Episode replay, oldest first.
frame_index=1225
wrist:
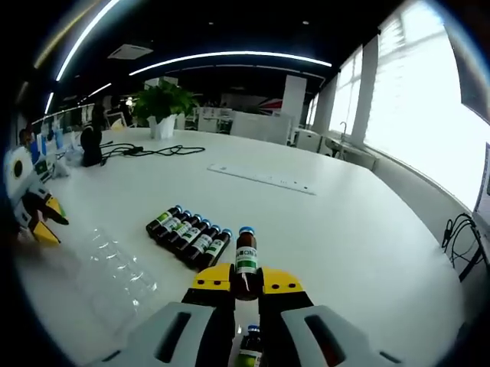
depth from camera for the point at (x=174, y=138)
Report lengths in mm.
771 mm.
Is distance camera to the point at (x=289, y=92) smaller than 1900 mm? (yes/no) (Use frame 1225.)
No.
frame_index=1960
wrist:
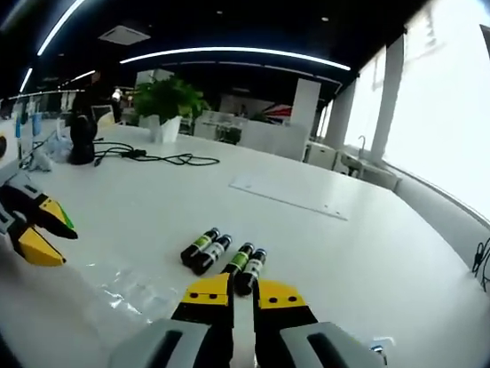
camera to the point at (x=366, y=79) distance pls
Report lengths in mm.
2611 mm.
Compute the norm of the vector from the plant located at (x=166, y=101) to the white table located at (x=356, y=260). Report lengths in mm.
825 mm.
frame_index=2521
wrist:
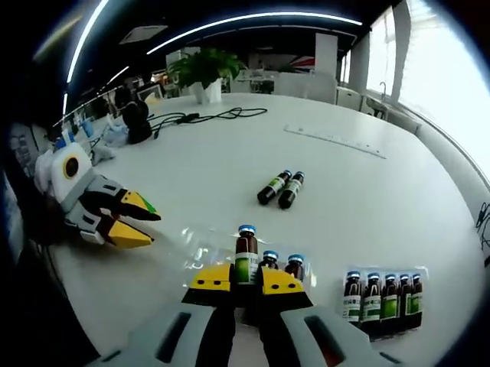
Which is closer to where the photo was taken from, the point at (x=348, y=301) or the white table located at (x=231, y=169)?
The point at (x=348, y=301).
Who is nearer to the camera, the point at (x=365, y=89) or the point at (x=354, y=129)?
The point at (x=354, y=129).
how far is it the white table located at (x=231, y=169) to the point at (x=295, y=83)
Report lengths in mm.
1145 mm.
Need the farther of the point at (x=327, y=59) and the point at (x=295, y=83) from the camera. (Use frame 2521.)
The point at (x=327, y=59).
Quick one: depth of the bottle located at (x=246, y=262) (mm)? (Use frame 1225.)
100 mm.
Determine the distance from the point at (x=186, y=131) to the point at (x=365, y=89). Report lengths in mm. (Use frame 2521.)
4267 mm.
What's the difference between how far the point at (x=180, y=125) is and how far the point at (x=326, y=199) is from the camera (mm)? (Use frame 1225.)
4013 mm.
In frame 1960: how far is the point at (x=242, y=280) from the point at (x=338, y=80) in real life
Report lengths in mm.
5603 mm.
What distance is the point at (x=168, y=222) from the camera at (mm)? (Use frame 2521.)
189 mm.
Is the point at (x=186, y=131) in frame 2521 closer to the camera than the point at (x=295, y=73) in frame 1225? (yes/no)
Yes.
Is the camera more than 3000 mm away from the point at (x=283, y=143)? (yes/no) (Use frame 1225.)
No.
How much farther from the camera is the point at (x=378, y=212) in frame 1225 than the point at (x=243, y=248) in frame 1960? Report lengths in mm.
119 mm.
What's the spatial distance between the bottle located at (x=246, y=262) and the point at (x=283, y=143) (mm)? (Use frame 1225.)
1243 mm.
